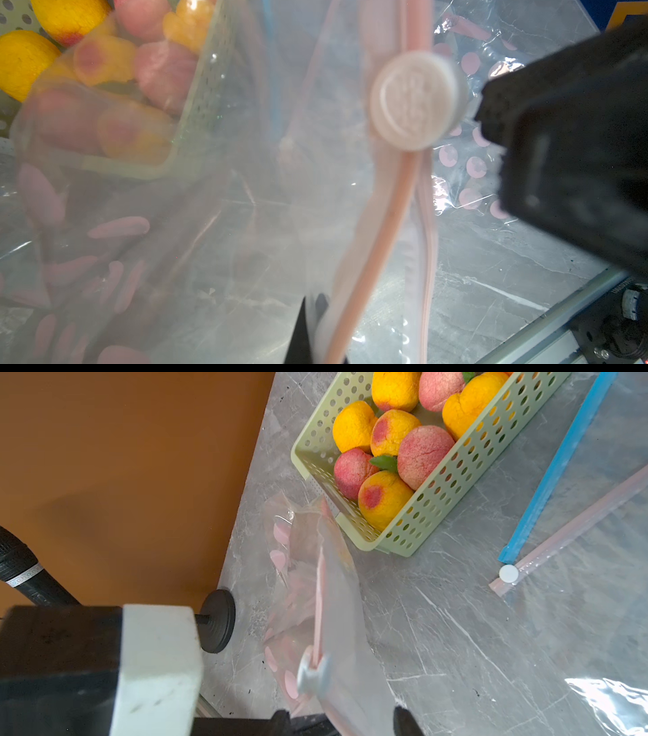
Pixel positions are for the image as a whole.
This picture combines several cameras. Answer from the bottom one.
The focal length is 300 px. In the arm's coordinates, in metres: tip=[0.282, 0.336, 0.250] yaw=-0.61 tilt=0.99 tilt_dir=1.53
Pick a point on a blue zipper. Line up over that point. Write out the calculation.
Blue zipper: at (570, 448)
Where the gripper would land: (511, 687)
Offset right in the picture ≈ 0.079 m
Offset up in the picture ≈ 0.192 m
Picture right, in the arm's axes = (cos(yaw), sin(yaw)) = (cos(-0.61), sin(-0.61)) = (0.820, -0.573)
Picture up, in the arm's axes = (-sin(yaw), cos(yaw)) = (0.573, 0.820)
Move = offset right × picture right + offset up × picture up = 0.079 × (0.820, -0.573) + 0.192 × (0.573, 0.820) = (0.175, 0.112) m
Target = tip + move = (0.282, 0.336) + (0.175, 0.112) = (0.457, 0.448) m
Distance to move = √(0.175² + 0.112²) = 0.208 m
Lined up before the move (within 0.02 m)? 0.208 ≥ 0.02, so no
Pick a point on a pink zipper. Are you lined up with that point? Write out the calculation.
Pink zipper: at (644, 476)
Where the gripper would land: (511, 687)
Offset right in the picture ≈ 0.119 m
Offset up in the picture ≈ 0.151 m
Picture right, in the arm's axes = (cos(yaw), sin(yaw)) = (cos(-0.61), sin(-0.61)) = (0.820, -0.573)
Picture up, in the arm's axes = (-sin(yaw), cos(yaw)) = (0.573, 0.820)
Move = offset right × picture right + offset up × picture up = 0.119 × (0.820, -0.573) + 0.151 × (0.573, 0.820) = (0.184, 0.056) m
Target = tip + move = (0.282, 0.336) + (0.184, 0.056) = (0.466, 0.392) m
Distance to move = √(0.184² + 0.056²) = 0.192 m
Lined up (within 0.02 m)? 0.192 ≥ 0.02, so no
